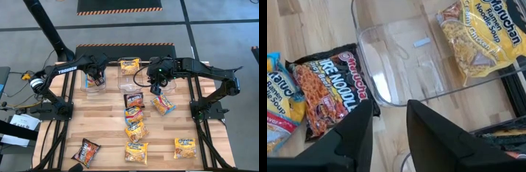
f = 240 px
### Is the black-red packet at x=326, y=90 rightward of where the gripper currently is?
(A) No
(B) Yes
(A)

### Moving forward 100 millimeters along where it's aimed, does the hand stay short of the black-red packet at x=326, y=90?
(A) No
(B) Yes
(B)

